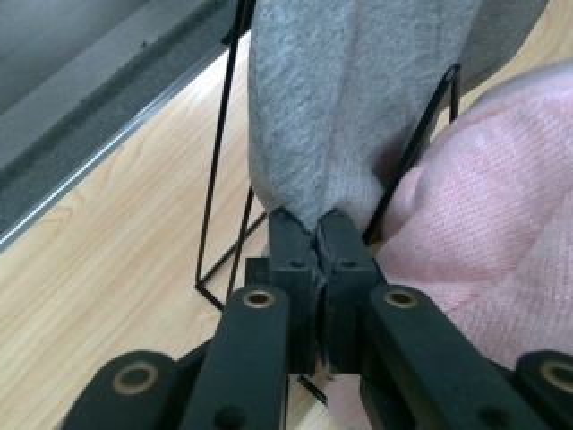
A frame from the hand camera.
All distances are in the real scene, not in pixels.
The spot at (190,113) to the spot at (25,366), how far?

9.7 in

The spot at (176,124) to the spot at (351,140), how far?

11.3 in

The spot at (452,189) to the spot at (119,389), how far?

3.9 in

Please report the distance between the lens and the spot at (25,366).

10.4 in

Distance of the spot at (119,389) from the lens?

2.1 in

